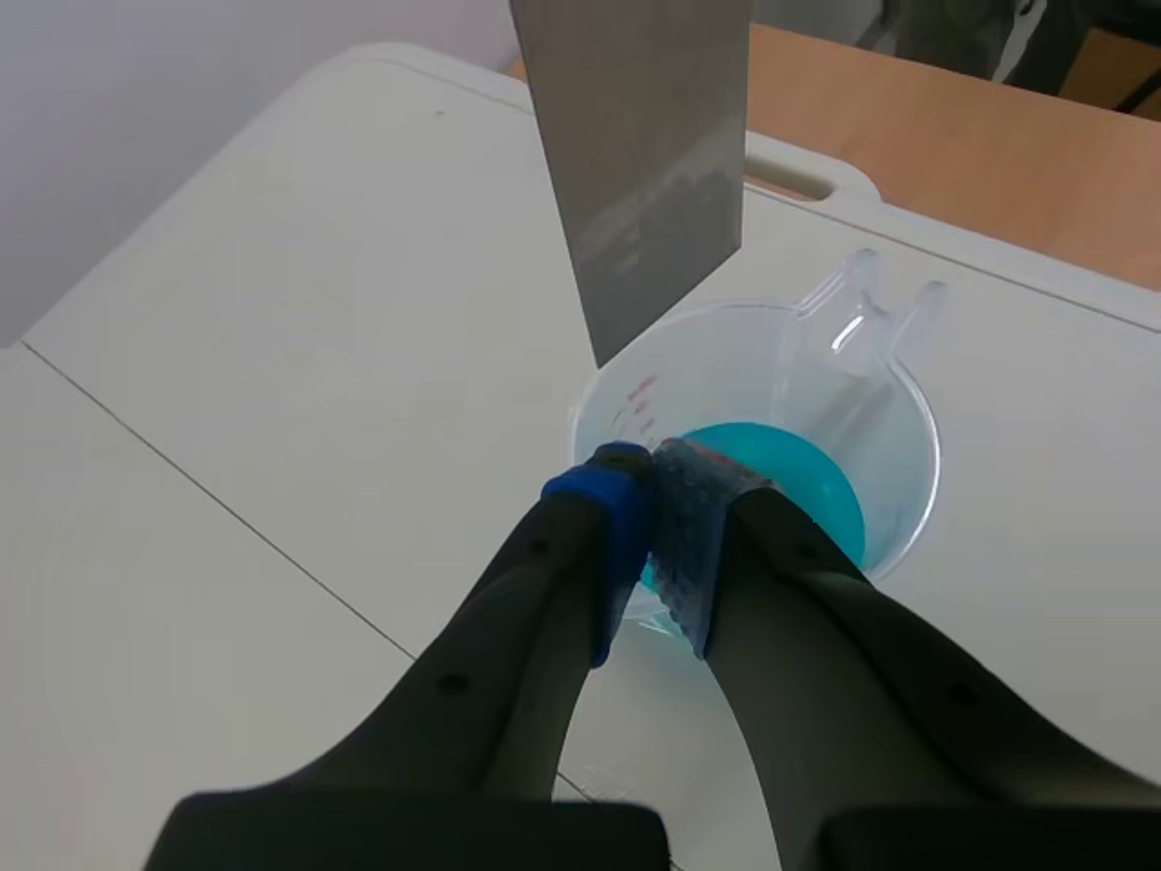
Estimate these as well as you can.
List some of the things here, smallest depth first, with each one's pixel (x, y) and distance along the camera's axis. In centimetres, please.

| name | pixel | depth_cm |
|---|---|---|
| clear plastic measuring cup | [828, 371] | 21.8 |
| white cutting board | [360, 327] | 34.0 |

